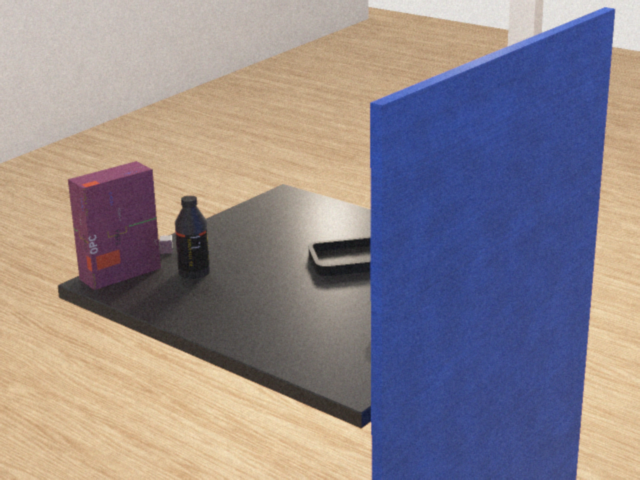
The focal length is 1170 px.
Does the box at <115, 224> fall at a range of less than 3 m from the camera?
Yes.

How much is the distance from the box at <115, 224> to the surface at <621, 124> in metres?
Approximately 3.72 m.

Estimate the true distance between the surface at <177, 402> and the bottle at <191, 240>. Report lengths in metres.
Just about 1.22 m.

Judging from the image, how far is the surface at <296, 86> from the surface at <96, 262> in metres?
Somewhere around 3.99 m.

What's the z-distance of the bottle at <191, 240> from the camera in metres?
About 2.17 m from the camera.

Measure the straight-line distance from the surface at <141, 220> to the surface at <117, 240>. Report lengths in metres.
roughly 0.06 m

